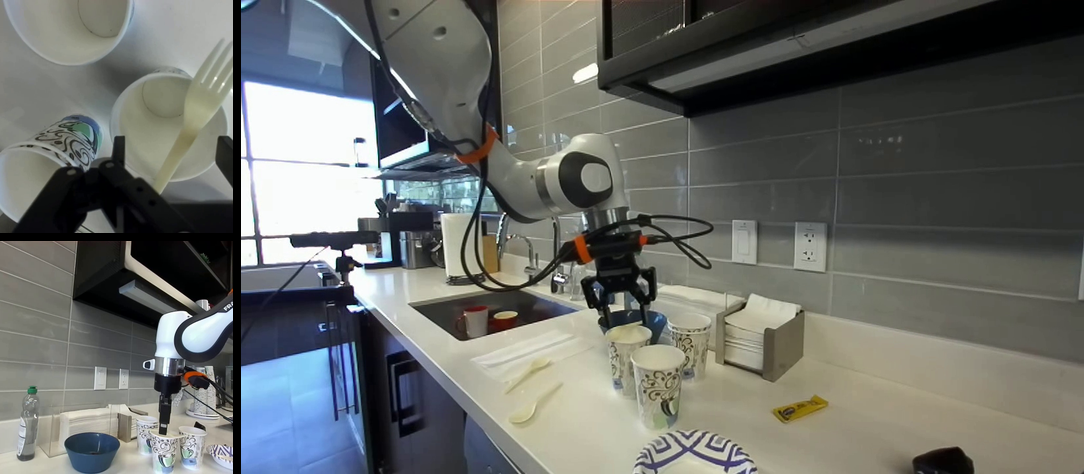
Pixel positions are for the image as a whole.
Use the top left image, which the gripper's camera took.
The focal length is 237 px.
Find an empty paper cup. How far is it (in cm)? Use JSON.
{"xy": [56, 36], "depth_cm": 19.4}
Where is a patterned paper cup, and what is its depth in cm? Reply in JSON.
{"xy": [144, 142], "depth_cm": 22.1}
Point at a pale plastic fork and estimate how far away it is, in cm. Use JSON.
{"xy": [198, 109], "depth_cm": 15.6}
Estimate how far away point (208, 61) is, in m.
0.149
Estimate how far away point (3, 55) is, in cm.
29.6
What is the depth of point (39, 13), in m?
0.183
